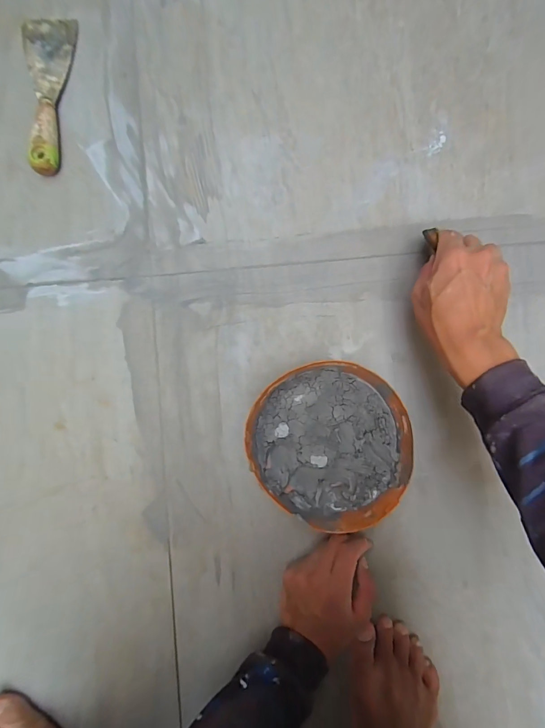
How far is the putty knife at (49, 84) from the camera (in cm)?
43.8
